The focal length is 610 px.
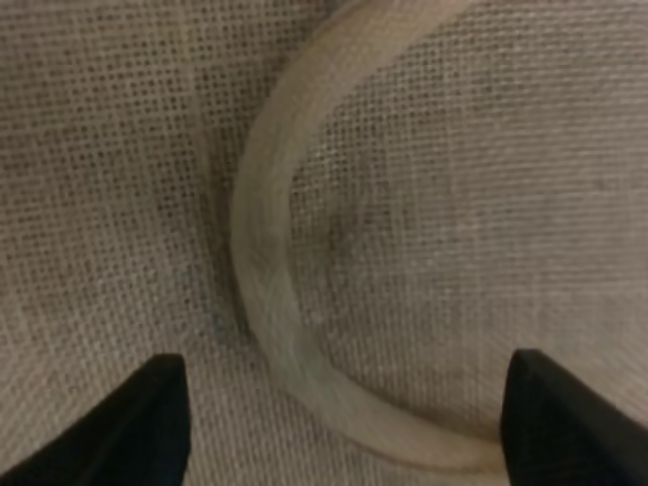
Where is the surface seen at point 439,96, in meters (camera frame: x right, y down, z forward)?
(0.028, -0.038, 0.155)

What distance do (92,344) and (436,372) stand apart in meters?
0.096

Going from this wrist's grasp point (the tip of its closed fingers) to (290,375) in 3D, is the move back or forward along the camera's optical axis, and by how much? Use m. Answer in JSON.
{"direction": "forward", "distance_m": 0.048}

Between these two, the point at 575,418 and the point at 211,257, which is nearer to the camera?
the point at 575,418

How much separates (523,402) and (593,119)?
0.084 meters

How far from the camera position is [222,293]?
0.546ft

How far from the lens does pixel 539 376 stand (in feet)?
0.351

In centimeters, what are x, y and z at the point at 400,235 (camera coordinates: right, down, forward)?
(1.9, -0.3, 16.5)

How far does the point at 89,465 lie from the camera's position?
0.271 ft

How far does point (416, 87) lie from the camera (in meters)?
0.154

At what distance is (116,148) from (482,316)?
0.107 metres

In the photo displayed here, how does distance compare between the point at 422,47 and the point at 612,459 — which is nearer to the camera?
the point at 612,459

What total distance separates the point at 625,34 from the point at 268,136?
92mm

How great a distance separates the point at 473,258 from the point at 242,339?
0.067 m

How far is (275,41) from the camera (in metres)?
0.149

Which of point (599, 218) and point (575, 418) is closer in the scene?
point (575, 418)

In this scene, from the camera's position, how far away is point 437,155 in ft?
0.523

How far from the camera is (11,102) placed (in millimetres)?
148

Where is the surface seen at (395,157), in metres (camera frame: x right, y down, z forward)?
(0.017, -0.023, 0.159)

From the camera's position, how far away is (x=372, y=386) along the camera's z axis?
0.582 feet

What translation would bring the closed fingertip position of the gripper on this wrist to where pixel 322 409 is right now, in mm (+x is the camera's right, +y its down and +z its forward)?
(-6, 16, 51)

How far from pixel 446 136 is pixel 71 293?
106mm

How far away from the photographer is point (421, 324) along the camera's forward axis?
0.173 m

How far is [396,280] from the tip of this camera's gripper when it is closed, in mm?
51

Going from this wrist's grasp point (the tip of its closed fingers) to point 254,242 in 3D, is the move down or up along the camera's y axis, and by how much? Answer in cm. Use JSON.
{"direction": "up", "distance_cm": 3.1}
